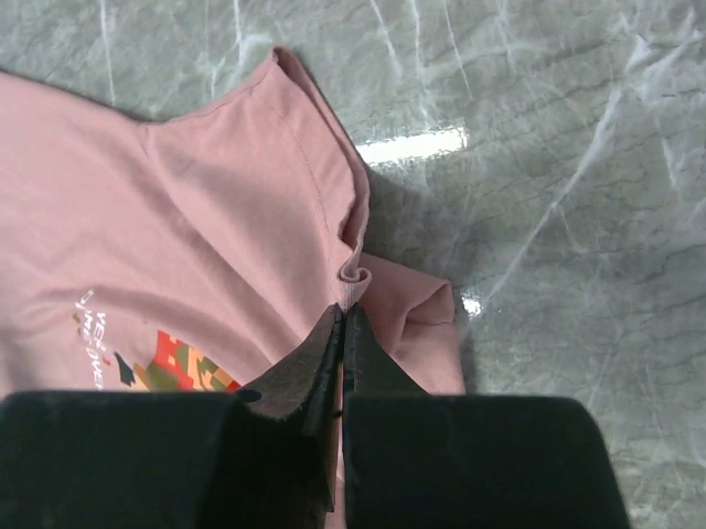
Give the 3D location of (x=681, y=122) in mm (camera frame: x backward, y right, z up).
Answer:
(-137, 102, 44)

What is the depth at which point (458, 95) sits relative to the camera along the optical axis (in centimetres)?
17.0

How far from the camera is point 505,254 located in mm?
177

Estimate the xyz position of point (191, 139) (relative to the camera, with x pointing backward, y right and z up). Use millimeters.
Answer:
(-247, -97, 70)

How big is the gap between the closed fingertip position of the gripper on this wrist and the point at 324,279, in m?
0.082

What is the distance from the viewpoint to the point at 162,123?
0.258 m

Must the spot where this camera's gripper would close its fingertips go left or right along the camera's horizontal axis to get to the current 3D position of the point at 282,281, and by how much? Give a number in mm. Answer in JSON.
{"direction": "left", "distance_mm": 38}

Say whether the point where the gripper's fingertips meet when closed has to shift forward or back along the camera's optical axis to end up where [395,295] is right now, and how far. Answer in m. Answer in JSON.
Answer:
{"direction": "forward", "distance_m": 0.047}

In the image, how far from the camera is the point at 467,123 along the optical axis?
0.561 feet

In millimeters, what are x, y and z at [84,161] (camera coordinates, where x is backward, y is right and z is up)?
(-309, -199, 72)

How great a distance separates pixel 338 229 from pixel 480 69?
92 millimetres

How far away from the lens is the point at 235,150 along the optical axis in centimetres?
23.3

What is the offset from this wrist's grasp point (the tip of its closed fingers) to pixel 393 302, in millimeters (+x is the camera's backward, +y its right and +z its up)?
(-47, 20, 0)

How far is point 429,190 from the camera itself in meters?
0.186

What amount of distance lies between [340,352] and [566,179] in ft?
0.358

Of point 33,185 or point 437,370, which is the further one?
point 33,185

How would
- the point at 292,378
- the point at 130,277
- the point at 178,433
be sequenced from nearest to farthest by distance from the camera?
the point at 178,433
the point at 292,378
the point at 130,277

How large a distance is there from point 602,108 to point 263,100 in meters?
0.149

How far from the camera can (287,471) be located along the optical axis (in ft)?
0.181

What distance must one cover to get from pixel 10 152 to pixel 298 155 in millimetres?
309

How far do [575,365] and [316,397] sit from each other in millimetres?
137

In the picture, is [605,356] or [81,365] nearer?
[605,356]

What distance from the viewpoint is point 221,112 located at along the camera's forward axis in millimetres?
230

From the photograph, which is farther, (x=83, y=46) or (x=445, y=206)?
(x=83, y=46)

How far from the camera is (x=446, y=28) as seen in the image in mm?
166

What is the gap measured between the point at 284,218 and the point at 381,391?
0.167 m

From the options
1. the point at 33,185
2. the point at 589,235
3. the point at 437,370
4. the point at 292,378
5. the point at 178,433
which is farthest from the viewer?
the point at 33,185
